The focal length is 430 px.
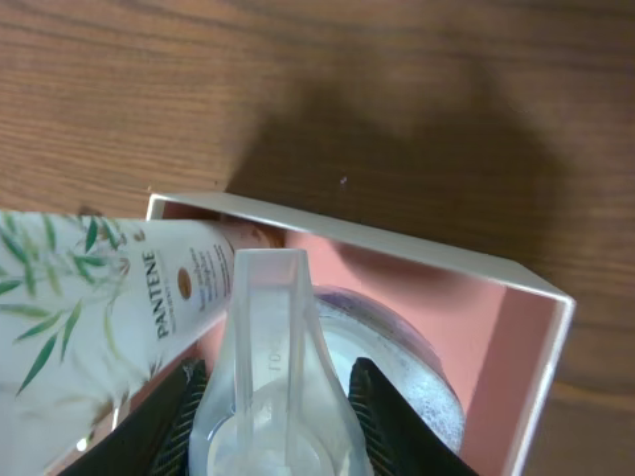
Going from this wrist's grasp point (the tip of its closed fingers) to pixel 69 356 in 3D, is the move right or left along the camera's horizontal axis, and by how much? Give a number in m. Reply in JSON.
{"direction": "left", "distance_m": 0.062}

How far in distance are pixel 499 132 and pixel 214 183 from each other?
18.1 cm

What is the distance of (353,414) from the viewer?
0.262ft

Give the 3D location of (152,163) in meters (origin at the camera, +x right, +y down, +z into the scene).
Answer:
(-0.120, -0.054, 0.302)

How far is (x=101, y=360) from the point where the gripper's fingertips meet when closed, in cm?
6.5

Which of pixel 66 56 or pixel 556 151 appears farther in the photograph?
pixel 66 56

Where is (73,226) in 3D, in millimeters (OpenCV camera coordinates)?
(-76, -3, 125)

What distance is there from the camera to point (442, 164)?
26.8 centimetres

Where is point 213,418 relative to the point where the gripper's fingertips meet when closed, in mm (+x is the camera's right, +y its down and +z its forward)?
(-8, -3, -22)

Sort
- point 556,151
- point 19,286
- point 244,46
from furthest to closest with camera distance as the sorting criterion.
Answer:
1. point 244,46
2. point 556,151
3. point 19,286

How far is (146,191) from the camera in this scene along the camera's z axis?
30.5 centimetres

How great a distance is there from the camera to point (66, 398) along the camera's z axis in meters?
0.114

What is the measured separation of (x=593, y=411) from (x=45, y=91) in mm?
432

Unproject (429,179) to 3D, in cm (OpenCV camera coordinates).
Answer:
(6.7, -3.6, 27.0)

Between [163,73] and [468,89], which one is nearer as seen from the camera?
[468,89]

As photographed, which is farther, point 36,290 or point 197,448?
point 36,290

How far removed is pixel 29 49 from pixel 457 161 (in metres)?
0.327

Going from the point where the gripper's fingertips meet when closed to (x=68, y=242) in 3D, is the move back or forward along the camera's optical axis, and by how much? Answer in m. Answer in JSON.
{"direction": "forward", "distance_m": 0.027}

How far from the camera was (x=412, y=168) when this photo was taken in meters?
0.271

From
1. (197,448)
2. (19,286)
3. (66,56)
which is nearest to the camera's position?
(197,448)

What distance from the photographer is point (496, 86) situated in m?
0.258

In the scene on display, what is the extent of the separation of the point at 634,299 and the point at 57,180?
394mm

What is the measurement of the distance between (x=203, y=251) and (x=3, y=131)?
26.5 centimetres

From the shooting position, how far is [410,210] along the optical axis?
0.898 ft

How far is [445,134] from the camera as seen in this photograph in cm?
26.5

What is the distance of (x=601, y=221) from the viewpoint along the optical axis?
10.08 inches

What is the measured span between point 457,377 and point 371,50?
0.209 m
